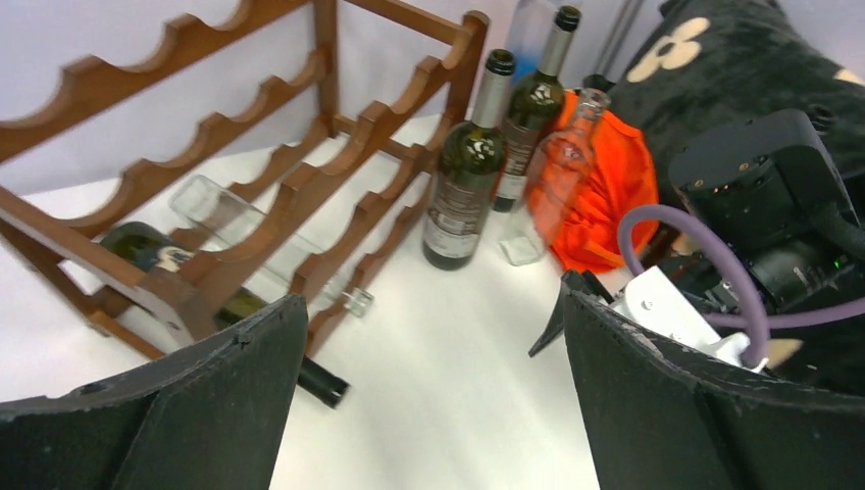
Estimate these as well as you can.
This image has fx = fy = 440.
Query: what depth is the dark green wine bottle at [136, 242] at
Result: 0.443 m.
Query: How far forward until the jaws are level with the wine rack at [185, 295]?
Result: 0.047 m.
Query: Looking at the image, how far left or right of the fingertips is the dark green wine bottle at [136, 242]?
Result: Left 0.304 m.
